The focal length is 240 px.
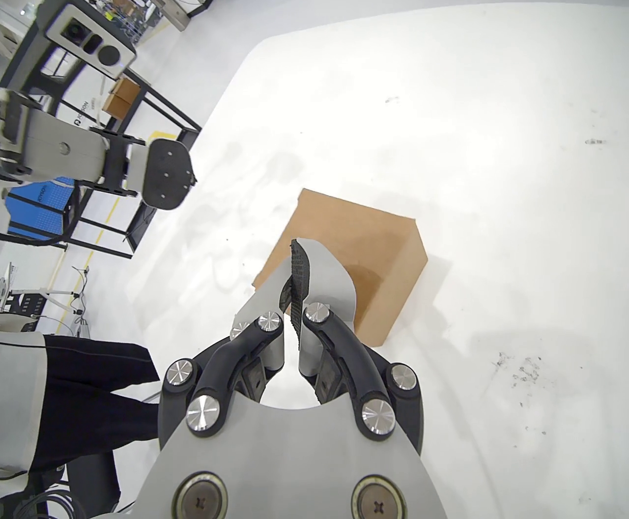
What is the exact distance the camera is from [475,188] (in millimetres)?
179

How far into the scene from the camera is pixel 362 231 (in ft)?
0.458

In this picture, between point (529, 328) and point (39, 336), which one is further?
point (39, 336)

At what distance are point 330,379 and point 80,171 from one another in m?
0.224

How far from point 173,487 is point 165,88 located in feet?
12.408

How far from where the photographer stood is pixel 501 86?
184 mm

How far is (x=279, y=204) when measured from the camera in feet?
0.996

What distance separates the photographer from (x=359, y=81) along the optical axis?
28.1 centimetres

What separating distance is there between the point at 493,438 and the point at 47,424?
85.4 cm

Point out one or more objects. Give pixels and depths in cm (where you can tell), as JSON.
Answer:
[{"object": "black frame rack", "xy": [166, 110]}, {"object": "carton", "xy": [374, 246], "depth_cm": 13.5}]

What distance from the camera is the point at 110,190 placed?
0.623 ft

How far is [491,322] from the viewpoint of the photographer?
0.152 metres

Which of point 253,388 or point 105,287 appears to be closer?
point 253,388

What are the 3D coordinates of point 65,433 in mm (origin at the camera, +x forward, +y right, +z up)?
(539, -568, -444)

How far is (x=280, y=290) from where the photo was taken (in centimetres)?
10.4

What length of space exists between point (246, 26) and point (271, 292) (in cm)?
301.2

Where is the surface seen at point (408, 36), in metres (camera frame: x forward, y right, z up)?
(0.255, 0.131, 0.255)

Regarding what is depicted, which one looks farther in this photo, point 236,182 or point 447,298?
point 236,182
